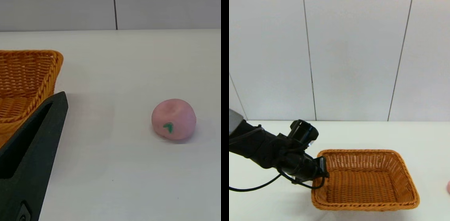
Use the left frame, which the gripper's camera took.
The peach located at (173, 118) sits 35 cm from the camera.
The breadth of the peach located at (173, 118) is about 6 cm.
